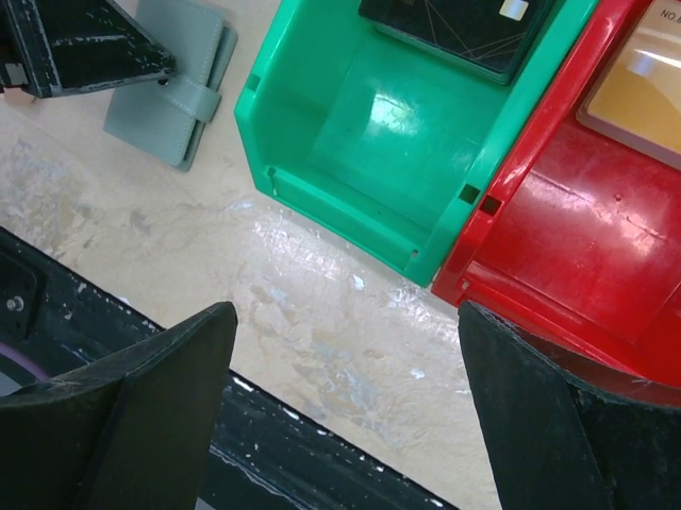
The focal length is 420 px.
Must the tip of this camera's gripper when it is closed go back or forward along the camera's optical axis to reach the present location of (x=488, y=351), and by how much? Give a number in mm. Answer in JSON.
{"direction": "back", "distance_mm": 33}

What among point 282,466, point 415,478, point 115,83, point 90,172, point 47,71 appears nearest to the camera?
point 47,71

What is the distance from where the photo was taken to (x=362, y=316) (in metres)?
0.28

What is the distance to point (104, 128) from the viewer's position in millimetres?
305

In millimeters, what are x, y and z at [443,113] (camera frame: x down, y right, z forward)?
(-86, 55, 243)

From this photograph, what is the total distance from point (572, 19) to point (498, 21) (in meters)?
0.06

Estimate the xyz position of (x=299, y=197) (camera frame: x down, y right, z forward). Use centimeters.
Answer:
(-3.6, -2.8, 23.7)

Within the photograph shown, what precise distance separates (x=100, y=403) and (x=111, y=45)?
9.13 inches

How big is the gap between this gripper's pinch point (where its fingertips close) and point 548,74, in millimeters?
117

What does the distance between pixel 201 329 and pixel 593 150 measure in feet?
0.70

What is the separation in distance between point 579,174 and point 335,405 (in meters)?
0.21

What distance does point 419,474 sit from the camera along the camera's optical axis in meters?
0.28

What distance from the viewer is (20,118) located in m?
0.35

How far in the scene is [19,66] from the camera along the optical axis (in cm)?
20.1

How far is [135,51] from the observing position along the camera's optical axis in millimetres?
240

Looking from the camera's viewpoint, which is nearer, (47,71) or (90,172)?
(47,71)

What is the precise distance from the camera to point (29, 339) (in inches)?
14.93

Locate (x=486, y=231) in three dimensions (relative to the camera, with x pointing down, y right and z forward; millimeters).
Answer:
(-12, 56, 170)

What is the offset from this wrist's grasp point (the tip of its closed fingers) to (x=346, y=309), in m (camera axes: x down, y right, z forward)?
(0.014, 0.000, 0.132)

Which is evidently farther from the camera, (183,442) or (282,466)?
(282,466)

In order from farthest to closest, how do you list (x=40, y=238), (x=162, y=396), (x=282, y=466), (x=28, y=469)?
(x=40, y=238)
(x=282, y=466)
(x=162, y=396)
(x=28, y=469)

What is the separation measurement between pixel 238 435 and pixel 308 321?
0.11 m

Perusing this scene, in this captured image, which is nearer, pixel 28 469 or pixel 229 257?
pixel 28 469

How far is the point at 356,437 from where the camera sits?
29.2 centimetres

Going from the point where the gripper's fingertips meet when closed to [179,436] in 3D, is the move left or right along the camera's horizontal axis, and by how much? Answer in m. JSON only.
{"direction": "left", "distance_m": 0.040}

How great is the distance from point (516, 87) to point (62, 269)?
37.7 centimetres

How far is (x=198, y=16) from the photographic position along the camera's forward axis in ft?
0.88
